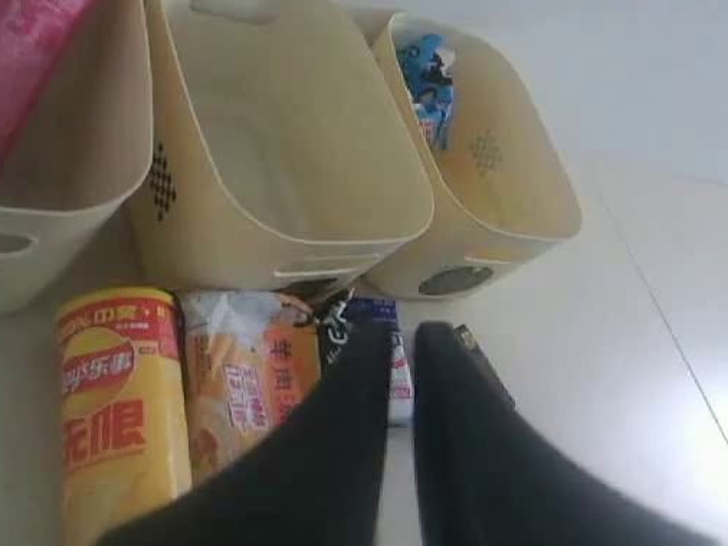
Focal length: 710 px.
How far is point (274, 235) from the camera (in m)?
0.415
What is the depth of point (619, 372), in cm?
80.1
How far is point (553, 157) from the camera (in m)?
0.669
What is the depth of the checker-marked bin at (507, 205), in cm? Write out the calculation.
Actual size ~ 24.9 cm
Edges: (473, 289), (480, 40)
Size in the image = sqrt((480 - 473)**2 + (289 - 40)**2) = 249 px
Distance from the camera = focal length * actual size / size in the image = 710 * 24.9 / 249 = 71.0 cm
